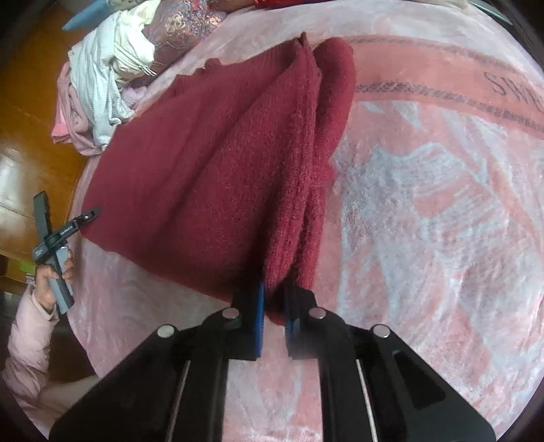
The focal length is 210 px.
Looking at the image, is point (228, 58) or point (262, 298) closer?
point (262, 298)

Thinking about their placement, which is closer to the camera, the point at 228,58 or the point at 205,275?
the point at 205,275

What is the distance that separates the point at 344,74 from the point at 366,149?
76 millimetres

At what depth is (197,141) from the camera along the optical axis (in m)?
0.19

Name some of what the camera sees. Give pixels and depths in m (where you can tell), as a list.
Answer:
- orange wood floor (30, 112)
- sweater (211, 163): 0.158 m

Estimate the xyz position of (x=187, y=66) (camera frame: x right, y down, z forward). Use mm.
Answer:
(-202, -376, 366)

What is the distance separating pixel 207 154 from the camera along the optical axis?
0.18m

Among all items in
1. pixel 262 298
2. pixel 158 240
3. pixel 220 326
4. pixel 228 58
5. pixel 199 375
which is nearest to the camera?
pixel 199 375

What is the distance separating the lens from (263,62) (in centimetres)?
18.5

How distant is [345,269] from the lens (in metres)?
0.12

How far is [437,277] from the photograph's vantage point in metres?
0.09

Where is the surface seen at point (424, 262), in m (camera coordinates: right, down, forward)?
(0.094, 0.024, 0.101)

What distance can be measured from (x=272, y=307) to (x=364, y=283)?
2.26 inches

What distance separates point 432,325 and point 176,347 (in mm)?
136

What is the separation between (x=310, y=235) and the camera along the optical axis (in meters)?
0.12

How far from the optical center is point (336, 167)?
5.66 inches

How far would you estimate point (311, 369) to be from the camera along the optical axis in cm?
10.8

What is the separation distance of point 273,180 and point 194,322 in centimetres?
13.4
